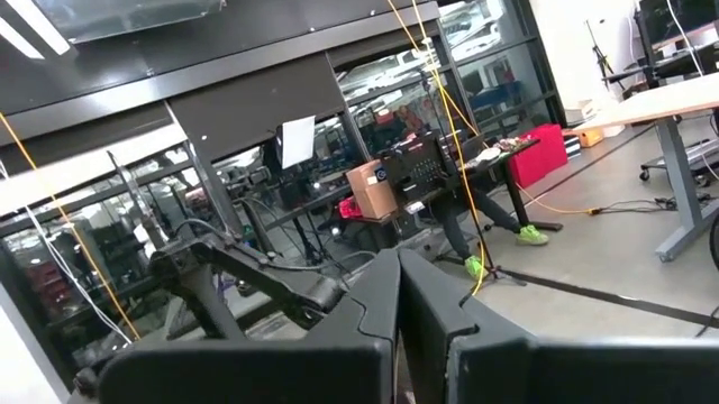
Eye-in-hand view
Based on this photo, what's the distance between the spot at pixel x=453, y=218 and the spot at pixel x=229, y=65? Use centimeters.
Approximately 241.3 centimeters.
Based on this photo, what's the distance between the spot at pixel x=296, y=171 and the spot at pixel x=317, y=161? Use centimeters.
Approximately 23.7 centimeters.
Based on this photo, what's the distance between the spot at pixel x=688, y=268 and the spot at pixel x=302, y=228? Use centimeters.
Approximately 297.5 centimeters.
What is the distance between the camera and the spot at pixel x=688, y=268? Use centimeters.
Approximately 194.3 centimeters.
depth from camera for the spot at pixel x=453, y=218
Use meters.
Approximately 2.833 meters.
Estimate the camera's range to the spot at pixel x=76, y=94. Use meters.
Approximately 2.931 meters.
